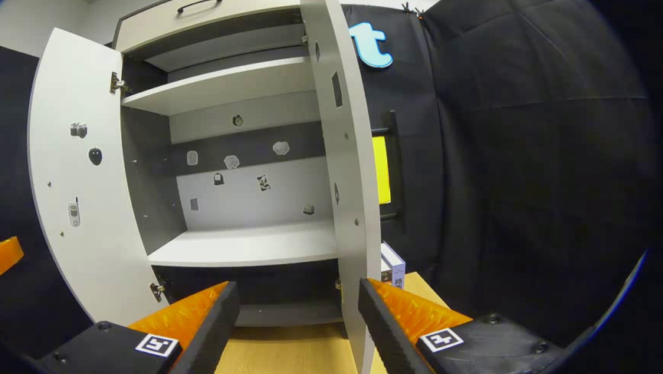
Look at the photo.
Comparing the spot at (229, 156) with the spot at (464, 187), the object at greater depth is the spot at (464, 187).
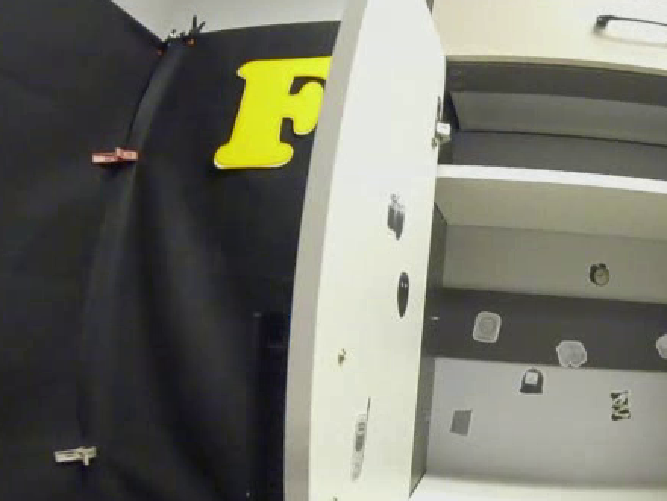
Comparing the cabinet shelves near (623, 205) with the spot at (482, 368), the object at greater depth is the spot at (482, 368).
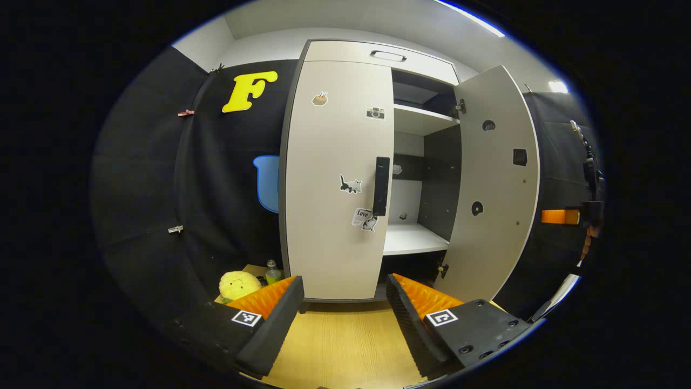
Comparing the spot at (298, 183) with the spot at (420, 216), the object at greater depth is the spot at (420, 216).
